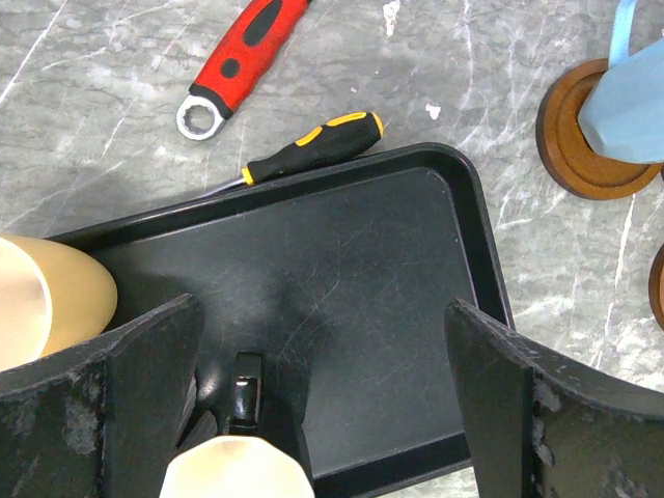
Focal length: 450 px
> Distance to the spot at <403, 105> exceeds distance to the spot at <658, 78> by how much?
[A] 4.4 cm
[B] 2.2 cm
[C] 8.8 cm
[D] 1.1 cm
C
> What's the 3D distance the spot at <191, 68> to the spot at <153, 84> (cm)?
3.0 cm.
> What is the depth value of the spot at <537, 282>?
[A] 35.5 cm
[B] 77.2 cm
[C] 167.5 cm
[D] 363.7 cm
A
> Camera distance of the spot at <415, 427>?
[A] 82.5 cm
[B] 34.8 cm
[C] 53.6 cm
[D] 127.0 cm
B
